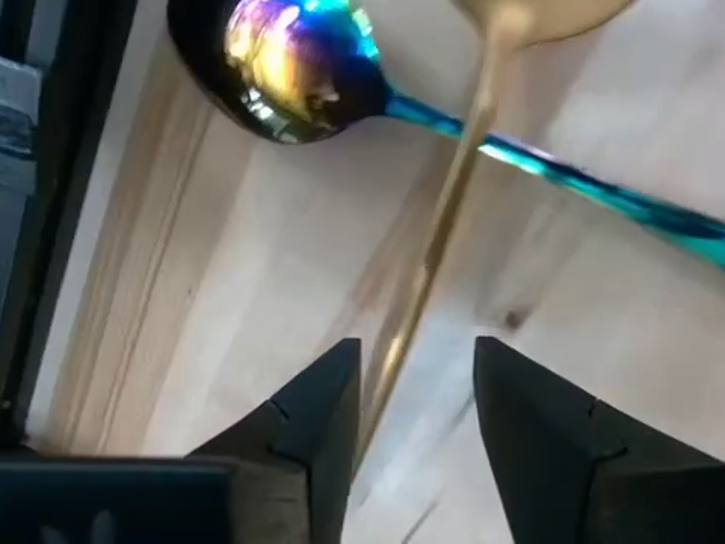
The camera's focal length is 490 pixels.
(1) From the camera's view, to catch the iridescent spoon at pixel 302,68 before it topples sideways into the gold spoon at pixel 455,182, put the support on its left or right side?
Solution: right
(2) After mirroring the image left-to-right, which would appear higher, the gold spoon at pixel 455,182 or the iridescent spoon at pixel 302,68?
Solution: the iridescent spoon
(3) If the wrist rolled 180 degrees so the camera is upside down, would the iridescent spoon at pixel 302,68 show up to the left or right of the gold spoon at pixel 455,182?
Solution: right
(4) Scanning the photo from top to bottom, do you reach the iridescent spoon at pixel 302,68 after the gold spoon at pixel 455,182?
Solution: no
